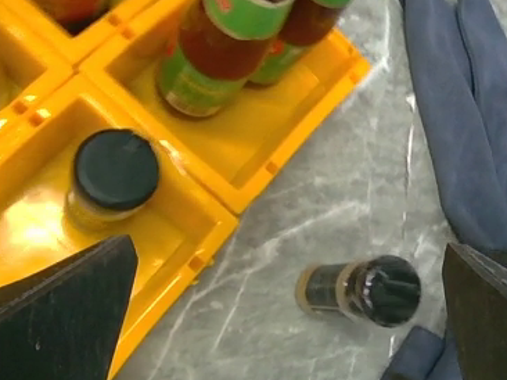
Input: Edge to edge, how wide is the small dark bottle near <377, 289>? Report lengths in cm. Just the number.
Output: 3.2
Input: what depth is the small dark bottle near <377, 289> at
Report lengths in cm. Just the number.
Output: 30.5
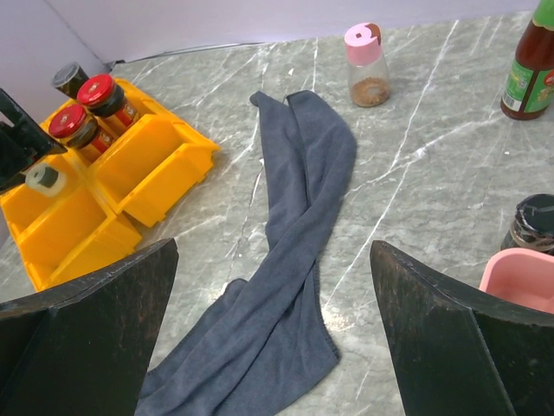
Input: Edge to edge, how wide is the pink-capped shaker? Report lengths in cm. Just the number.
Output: 5.1
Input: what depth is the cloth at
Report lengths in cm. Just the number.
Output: 39.2
